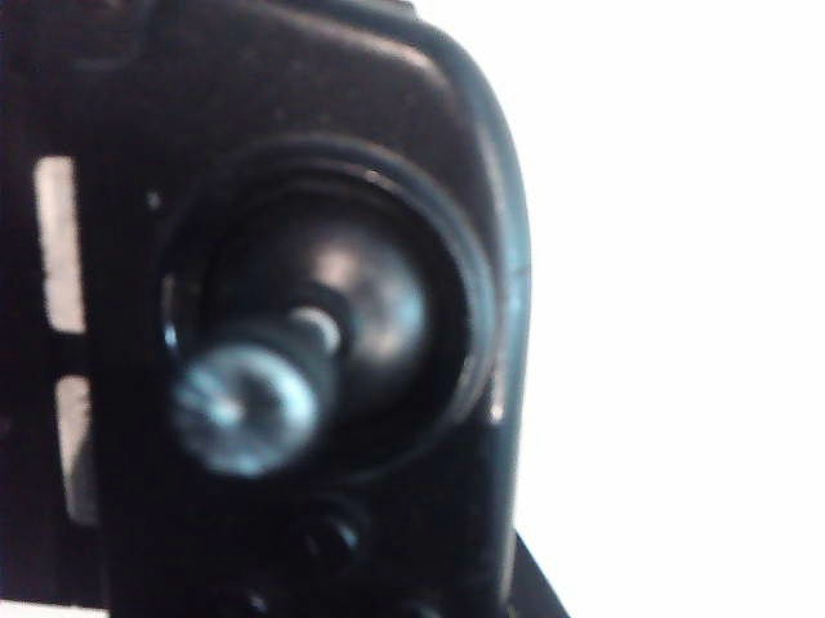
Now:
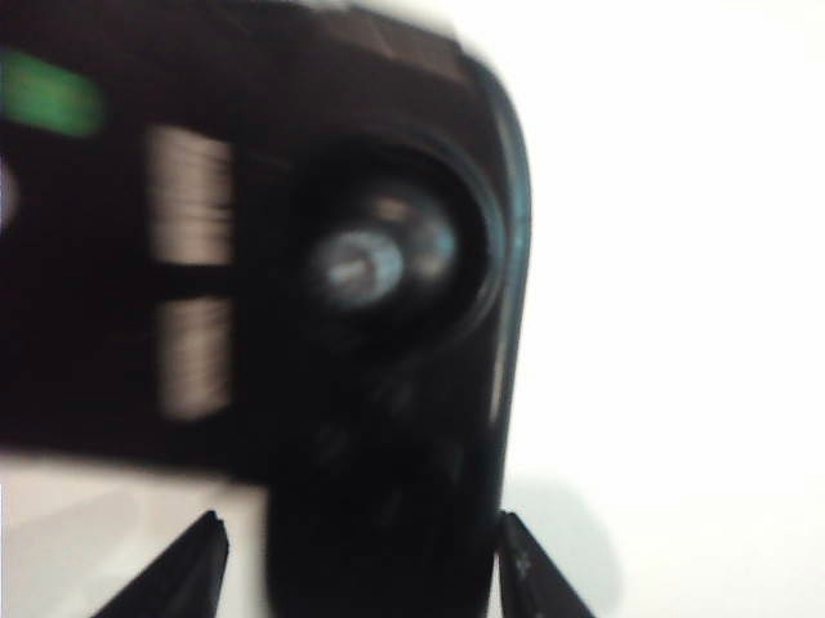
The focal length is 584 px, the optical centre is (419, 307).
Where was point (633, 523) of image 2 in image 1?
out of view
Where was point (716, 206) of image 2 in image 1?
out of view
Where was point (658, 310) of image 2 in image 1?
out of view
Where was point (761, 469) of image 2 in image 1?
out of view
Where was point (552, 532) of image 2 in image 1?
out of view
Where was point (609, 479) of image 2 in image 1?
out of view
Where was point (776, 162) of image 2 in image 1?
out of view
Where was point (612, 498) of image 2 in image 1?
out of view
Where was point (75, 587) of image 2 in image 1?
out of view
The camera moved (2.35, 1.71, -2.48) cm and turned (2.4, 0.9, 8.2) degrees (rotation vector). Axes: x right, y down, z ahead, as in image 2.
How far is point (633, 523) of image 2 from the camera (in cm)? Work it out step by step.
Same point in image 1: out of view, so can't triangulate
Depth ~ 13.6 cm
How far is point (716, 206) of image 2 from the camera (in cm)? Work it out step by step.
Same point in image 1: out of view, so can't triangulate
Depth ~ 11.2 cm
